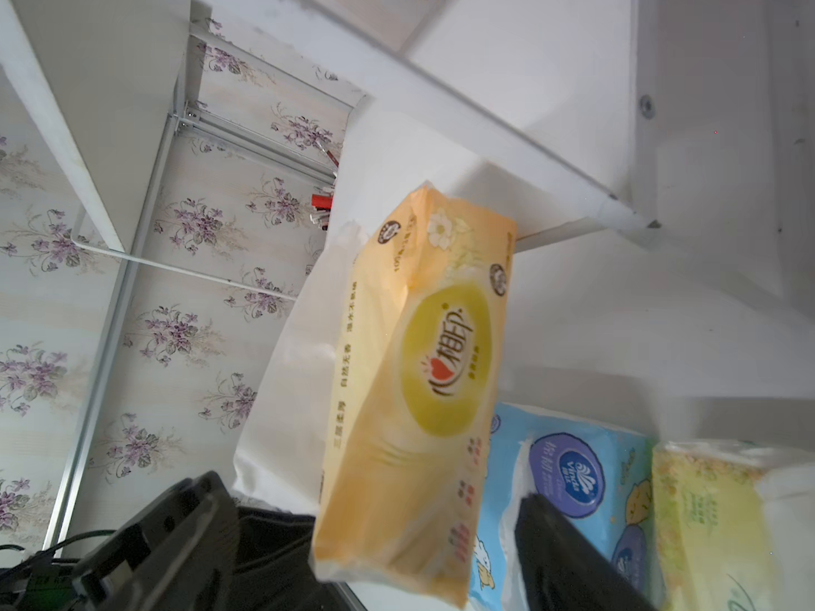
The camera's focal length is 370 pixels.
Relative to the gripper, the blue pack near x=559, y=456 is on the right.
To place the yellow tissue pack near x=418, y=349 at the blue pack near x=559, y=456, the robot would have to move it horizontally to the right in the image.
The vertical direction in the picture that takes the blue pack near x=559, y=456 to the yellow tissue pack near x=418, y=349 is up.
